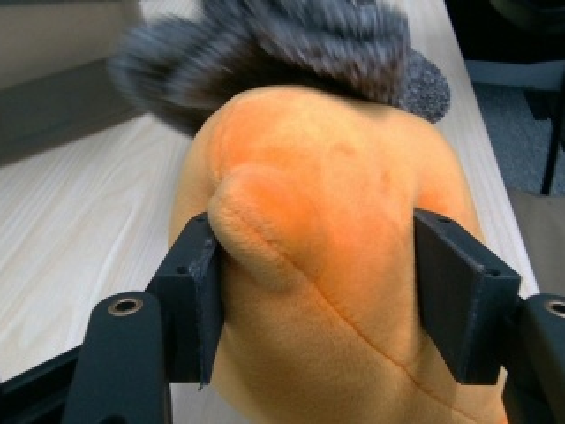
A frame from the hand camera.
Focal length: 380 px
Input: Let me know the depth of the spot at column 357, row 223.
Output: 0.090 m
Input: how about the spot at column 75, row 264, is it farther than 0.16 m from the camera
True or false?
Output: true
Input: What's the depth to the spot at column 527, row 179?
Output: 1.106 m
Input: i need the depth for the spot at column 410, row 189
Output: 0.100 m
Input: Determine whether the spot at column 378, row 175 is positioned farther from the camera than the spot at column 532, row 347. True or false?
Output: true
